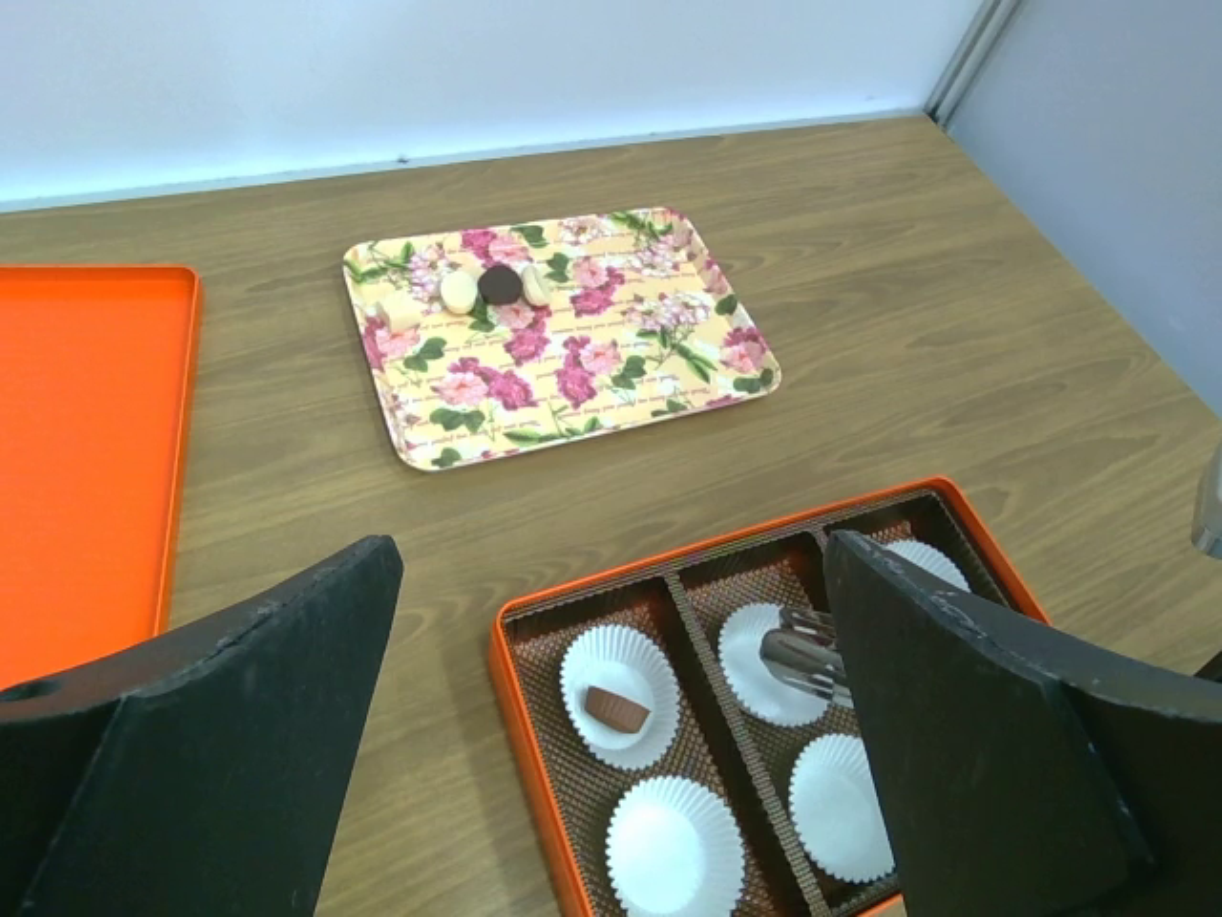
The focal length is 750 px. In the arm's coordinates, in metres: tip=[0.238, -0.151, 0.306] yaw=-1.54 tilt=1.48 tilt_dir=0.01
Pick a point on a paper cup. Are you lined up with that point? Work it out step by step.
Paper cup: pixel (676, 864)
Where the gripper would land, going straight down: (514, 811)
Gap right in the picture ≈ 0.081 m
Gap up in the picture ≈ -0.026 m
Picture right, in the arm's axes = (cos(yaw), sin(yaw)) = (cos(-1.54), sin(-1.54)) = (0.031, -1.000)
Picture up, in the arm's axes = (-sin(yaw), cos(yaw)) = (1.000, 0.031)
Move = gap right × picture right + gap up × picture up = 0.081 × (0.031, -1.000) + (-0.026) × (1.000, 0.031) = (-0.023, -0.082) m
Target = tip + move = (0.238, -0.151) + (-0.023, -0.082) = (0.215, -0.233) m
Length of the move = √((-0.023)² + (-0.082)²) = 0.085 m
Lined up (within 0.02 m)? 0.085 ≥ 0.02, so no
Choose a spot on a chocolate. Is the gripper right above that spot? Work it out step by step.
Chocolate: pixel (621, 715)
Where the gripper would land, going straight down: (514, 811)
Gap right in the picture ≈ 0.054 m
Gap up in the picture ≈ 0.048 m
Picture right, in the arm's axes = (cos(yaw), sin(yaw)) = (cos(-1.54), sin(-1.54)) = (0.031, -1.000)
Picture up, in the arm's axes = (-sin(yaw), cos(yaw)) = (1.000, 0.031)
Move = gap right × picture right + gap up × picture up = 0.054 × (0.031, -1.000) + 0.048 × (1.000, 0.031) = (0.050, -0.053) m
Target = tip + move = (0.238, -0.151) + (0.050, -0.053) = (0.288, -0.204) m
Length of the move = √(0.050² + (-0.053)²) = 0.073 m
Lined up (within 0.02 m)? 0.073 ≥ 0.02, so no
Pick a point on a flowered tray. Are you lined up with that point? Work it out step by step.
Flowered tray: pixel (646, 339)
Where the gripper would land, going straight down: (514, 811)
Gap right in the picture ≈ 0.077 m
Gap up in the picture ≈ 0.340 m
Picture right, in the arm's axes = (cos(yaw), sin(yaw)) = (cos(-1.54), sin(-1.54)) = (0.031, -1.000)
Picture up, in the arm's axes = (-sin(yaw), cos(yaw)) = (1.000, 0.031)
Move = gap right × picture right + gap up × picture up = 0.077 × (0.031, -1.000) + 0.340 × (1.000, 0.031) = (0.342, -0.066) m
Target = tip + move = (0.238, -0.151) + (0.342, -0.066) = (0.580, -0.217) m
Length of the move = √(0.342² + (-0.066)²) = 0.348 m
Lined up (within 0.02 m)? 0.348 ≥ 0.02, so no
